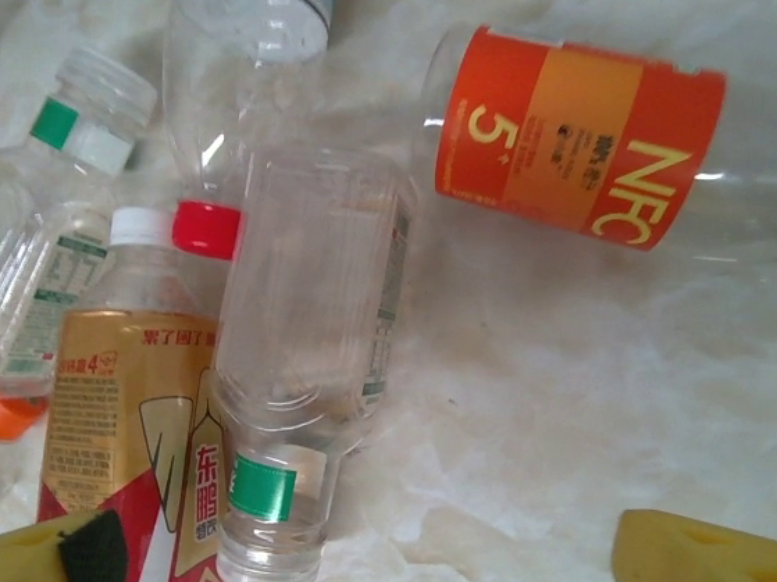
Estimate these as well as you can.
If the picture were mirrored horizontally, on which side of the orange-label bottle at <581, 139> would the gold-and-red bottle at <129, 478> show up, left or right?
Right.
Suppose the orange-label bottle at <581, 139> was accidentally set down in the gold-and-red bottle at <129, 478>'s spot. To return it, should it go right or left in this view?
Right.
